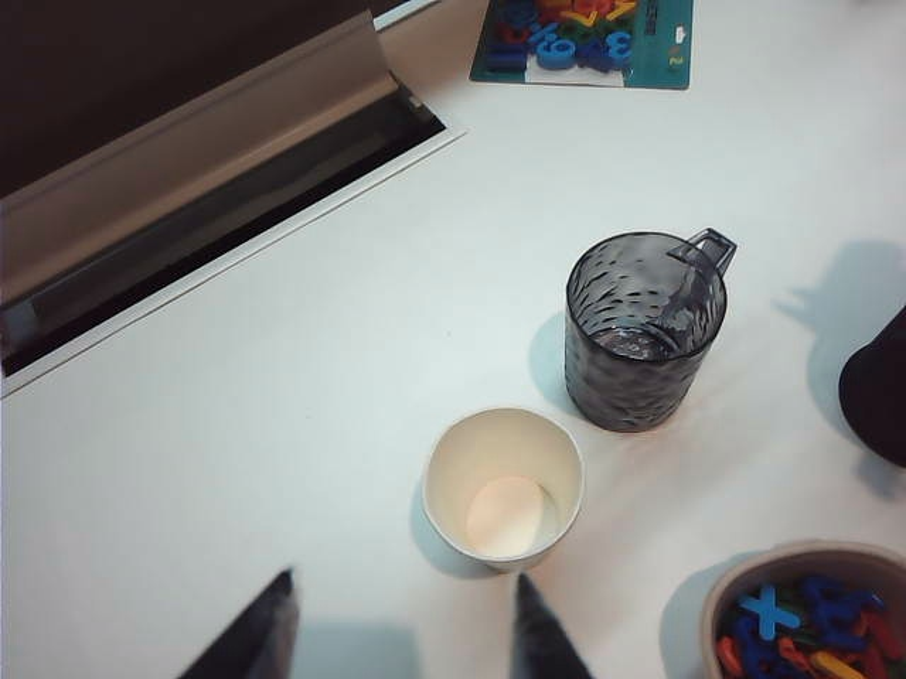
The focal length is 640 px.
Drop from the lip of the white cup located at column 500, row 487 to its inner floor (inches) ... 3.1
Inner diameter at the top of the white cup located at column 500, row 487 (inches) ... 2.7
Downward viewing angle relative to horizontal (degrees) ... 60
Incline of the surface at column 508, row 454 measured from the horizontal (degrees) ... 84
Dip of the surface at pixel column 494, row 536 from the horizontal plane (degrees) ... 4
